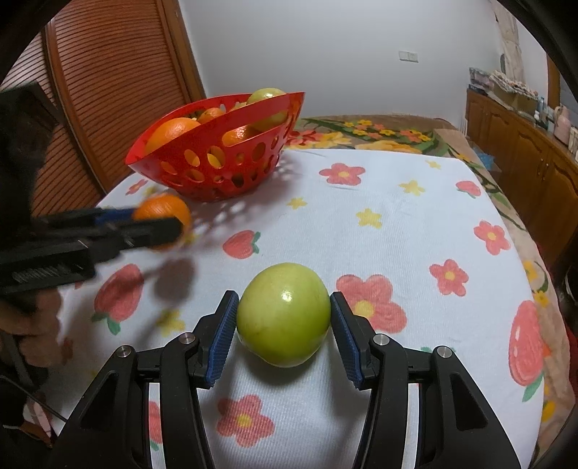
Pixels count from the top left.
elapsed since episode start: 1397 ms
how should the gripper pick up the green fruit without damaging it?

Close the jaws gently around its middle and use only enough force to stop it slipping, since fruit can bruise.

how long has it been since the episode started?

It has been 1397 ms since the episode started.

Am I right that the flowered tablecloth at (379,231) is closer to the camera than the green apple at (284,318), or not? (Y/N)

N

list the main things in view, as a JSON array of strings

["round green fruit", "red bowl with holes", "orange fruit", "flowered tablecloth", "table", "black grippers", "wooden cabinet"]

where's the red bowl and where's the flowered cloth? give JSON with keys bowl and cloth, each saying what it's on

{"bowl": "on the flowered cloth", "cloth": "on the table"}

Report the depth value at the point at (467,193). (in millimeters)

188 millimetres

